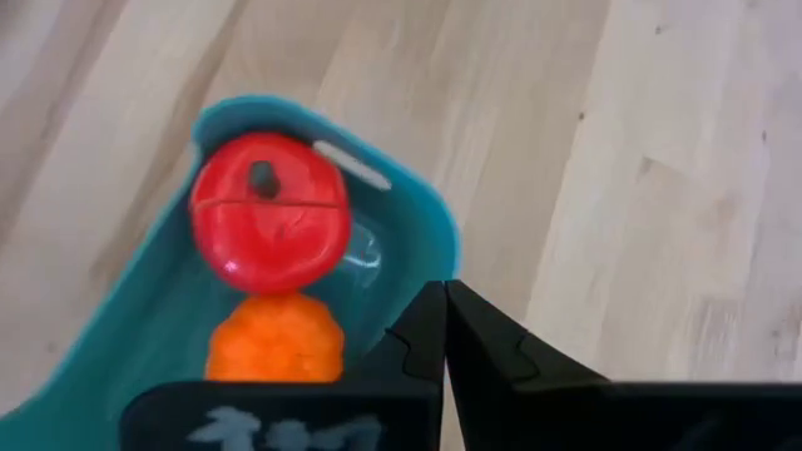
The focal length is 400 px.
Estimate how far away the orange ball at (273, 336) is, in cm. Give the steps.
Physical size ≈ 5.4 cm
Edges: (214, 336), (344, 338)
Size in the image = √((344 − 214)² + (338 − 336)²) = 130 px
Distance = focal length × physical size ÷ size in the image = 400 × 5.4 ÷ 130 = 16.6 cm
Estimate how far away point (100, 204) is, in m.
0.186
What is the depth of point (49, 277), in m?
0.178
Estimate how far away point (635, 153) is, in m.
0.255
